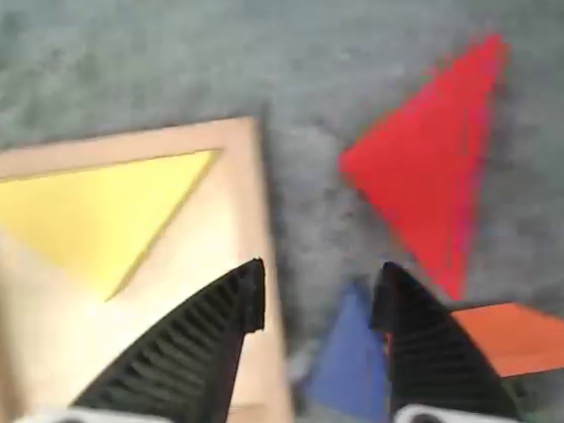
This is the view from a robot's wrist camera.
Which would the camera see as farther away: pixel x=253, y=275 or pixel x=367, y=60? Use a full sentence.
Between pixel x=253, y=275 and pixel x=367, y=60, the object deeper in the scene is pixel x=367, y=60.
Range to pixel x=74, y=321 in cm? Use a full sentence.
The depth of pixel x=74, y=321 is 18.4 cm.
distance from pixel x=28, y=91 to pixel x=253, y=275 in cm? Use a full sentence.
Measured in 3D, the distance from pixel x=28, y=91 to pixel x=253, y=275 is 12.6 cm.
Estimate the camera's range to pixel x=146, y=133. Report lengths in cm. Use a full sentence.
The distance from the camera to pixel x=146, y=133 is 16.3 cm.
Checking: how far is pixel x=365, y=22 from pixel x=146, y=133 in cm? Use a full sentence.
Measured in 3D, the distance from pixel x=365, y=22 to pixel x=146, y=133 is 8.7 cm.
Measure the straight-line distance from pixel x=367, y=60 to pixel x=248, y=346. Report lengths in cm. Use a full sentence.
The segment joining pixel x=367, y=60 and pixel x=248, y=346 has a length of 11.5 cm.
Estimate how far from the lens pixel x=28, y=91 is. Report lengths in cm. Use a full sentence.
Relative to the camera, pixel x=28, y=91 sits at a depth of 17.5 cm.
